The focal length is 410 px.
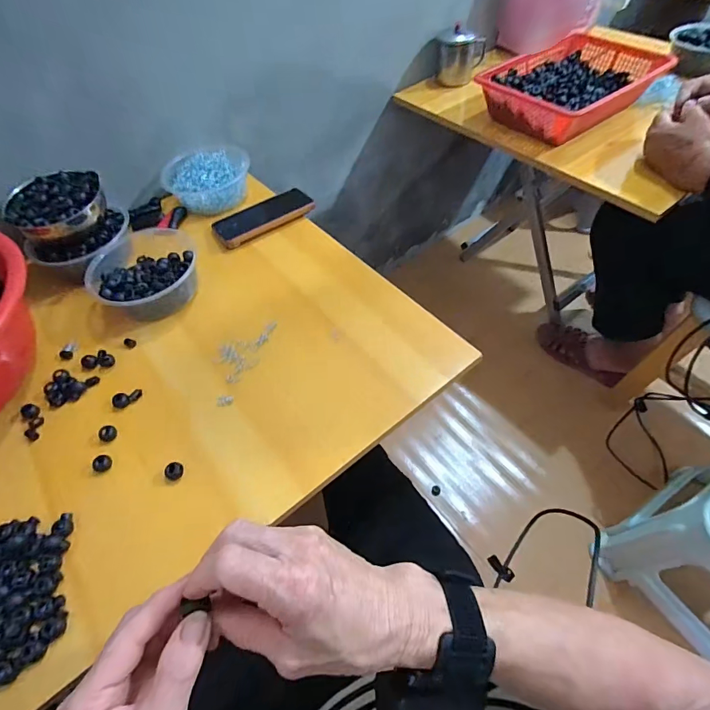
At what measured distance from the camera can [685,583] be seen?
0.779m

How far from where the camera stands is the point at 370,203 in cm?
107.0

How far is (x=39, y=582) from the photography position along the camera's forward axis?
369mm

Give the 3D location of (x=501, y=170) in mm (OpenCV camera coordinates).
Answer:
(478, -602, 1349)

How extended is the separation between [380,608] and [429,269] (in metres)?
1.179

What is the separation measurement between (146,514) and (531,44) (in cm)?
122.4

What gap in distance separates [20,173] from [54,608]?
0.617 meters

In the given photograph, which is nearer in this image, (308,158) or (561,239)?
(308,158)

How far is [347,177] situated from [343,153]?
5.7cm

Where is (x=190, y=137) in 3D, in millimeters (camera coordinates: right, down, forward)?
(-302, -400, 759)

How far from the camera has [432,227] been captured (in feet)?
4.220

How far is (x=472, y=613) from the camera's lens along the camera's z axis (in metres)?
0.258

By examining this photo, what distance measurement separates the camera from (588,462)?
92.9 cm

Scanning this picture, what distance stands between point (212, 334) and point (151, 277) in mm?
113

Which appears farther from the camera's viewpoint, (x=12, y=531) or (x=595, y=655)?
(x=12, y=531)

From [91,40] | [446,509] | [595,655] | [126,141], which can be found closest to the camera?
[595,655]

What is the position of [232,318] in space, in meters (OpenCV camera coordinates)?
(-0.165, -0.050, 0.557)

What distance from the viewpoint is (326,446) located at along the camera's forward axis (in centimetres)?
44.1

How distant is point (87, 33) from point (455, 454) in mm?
986

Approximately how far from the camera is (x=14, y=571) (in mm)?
374

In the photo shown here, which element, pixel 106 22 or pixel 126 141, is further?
pixel 126 141

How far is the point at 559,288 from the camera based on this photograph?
120.0 cm

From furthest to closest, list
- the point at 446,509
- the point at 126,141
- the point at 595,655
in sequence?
1. the point at 446,509
2. the point at 126,141
3. the point at 595,655
